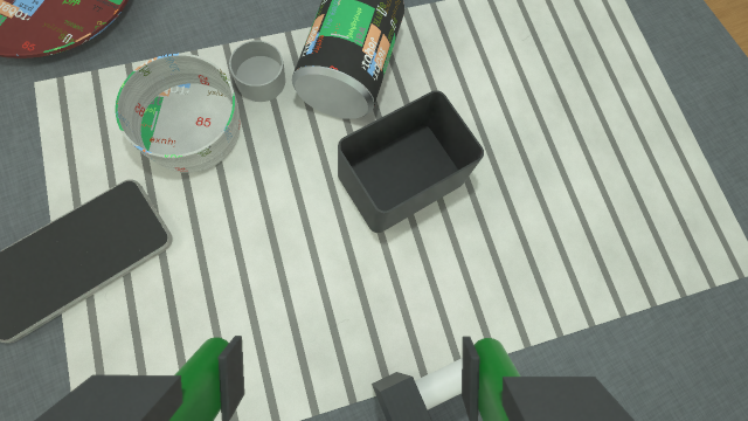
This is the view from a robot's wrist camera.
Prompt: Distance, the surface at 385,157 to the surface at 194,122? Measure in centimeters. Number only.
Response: 17.5

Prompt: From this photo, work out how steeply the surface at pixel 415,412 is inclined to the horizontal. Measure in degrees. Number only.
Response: 0

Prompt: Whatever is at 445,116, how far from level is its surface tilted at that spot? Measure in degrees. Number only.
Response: 90

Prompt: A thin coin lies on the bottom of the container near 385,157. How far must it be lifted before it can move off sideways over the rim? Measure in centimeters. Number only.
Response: 6.0

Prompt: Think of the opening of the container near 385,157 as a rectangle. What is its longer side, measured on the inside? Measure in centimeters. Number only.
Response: 9.7

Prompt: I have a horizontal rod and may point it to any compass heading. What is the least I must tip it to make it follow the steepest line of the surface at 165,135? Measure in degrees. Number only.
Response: 0

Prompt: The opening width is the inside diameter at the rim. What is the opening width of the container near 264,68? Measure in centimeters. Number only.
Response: 4.4

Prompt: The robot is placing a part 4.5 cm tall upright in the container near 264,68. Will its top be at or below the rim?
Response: No.

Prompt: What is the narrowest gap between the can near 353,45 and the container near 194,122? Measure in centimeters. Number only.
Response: 4.9

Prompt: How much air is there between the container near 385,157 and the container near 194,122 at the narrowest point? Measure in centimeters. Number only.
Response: 9.2

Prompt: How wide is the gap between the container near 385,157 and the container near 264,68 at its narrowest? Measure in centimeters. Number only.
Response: 9.2

